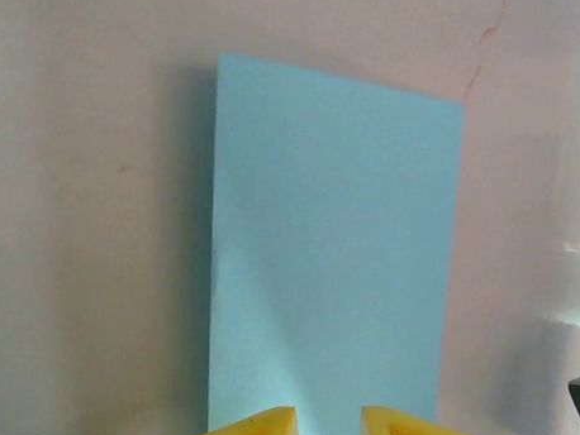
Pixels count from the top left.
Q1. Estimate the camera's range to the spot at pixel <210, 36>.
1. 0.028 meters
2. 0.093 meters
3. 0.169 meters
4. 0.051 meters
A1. 2

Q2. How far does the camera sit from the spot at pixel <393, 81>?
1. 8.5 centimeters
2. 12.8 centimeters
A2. 2

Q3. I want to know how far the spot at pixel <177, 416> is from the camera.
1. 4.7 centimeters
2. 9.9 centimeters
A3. 2

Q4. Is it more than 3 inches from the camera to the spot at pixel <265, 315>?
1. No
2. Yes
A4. 2

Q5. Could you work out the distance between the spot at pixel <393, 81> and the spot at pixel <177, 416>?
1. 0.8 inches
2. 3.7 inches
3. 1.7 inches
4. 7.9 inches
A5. 2

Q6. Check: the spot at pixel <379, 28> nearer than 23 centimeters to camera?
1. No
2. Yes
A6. 2

